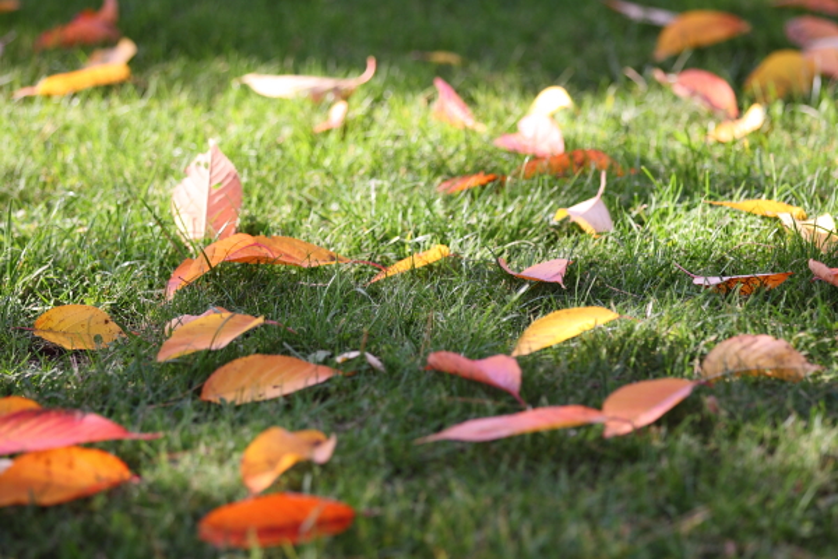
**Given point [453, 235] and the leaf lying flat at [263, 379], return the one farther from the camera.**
Point [453, 235].

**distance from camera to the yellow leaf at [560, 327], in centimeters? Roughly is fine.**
About 82cm.

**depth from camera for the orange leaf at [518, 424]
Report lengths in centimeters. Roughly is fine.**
About 73cm.

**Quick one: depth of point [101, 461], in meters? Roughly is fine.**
About 0.71m.

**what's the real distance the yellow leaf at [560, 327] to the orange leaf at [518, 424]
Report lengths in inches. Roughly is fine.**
About 4in.

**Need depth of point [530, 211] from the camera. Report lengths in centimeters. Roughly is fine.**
About 101cm.

